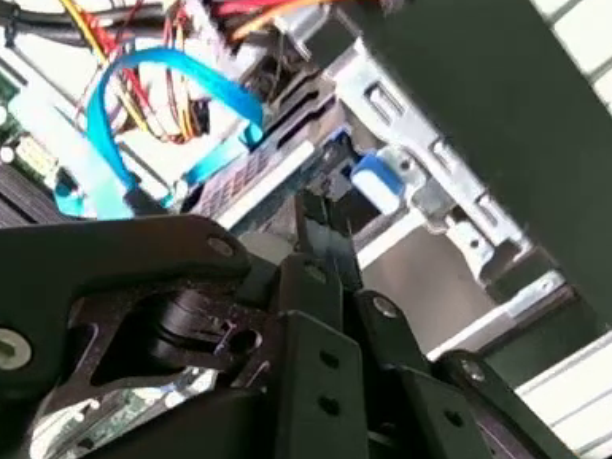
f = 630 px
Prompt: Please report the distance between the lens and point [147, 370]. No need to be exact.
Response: ~10 cm

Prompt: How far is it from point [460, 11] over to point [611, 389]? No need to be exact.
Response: ~37 cm

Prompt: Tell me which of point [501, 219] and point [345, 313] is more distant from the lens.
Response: Point [501, 219]

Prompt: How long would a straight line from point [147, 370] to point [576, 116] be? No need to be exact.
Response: ~13 cm

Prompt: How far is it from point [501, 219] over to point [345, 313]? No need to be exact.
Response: ~8 cm

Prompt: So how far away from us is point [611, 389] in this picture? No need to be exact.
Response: ~44 cm

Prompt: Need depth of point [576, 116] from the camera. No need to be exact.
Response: ~17 cm

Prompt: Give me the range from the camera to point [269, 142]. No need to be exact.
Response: ~24 cm

